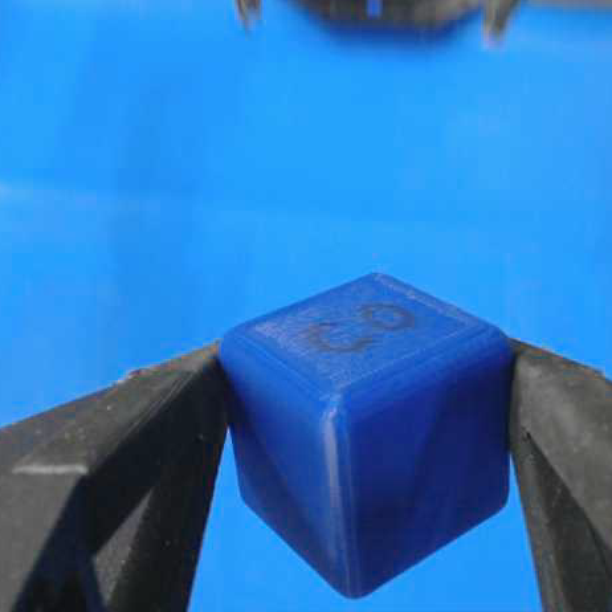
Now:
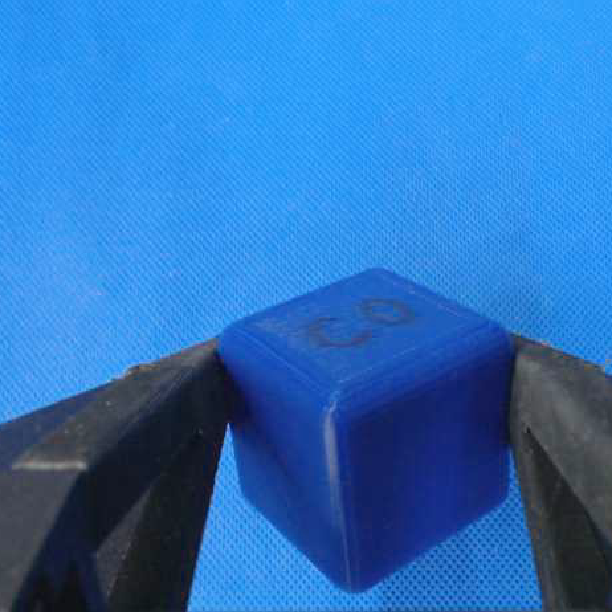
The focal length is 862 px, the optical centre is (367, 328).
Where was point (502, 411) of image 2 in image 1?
on the gripper
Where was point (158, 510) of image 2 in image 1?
on the gripper
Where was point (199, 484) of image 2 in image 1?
on the gripper
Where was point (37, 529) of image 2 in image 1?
on the gripper
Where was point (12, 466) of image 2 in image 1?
on the gripper
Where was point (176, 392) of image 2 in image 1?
on the gripper
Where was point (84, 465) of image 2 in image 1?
on the gripper
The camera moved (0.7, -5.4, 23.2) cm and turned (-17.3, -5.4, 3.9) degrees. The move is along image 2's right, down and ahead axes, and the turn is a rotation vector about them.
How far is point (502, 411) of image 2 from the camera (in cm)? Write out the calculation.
Same point in image 1: it moves with the camera, so can't triangulate
Estimated depth ~ 13.9 cm
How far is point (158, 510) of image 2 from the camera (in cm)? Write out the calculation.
Same point in image 1: it moves with the camera, so can't triangulate
Estimated depth ~ 12.5 cm
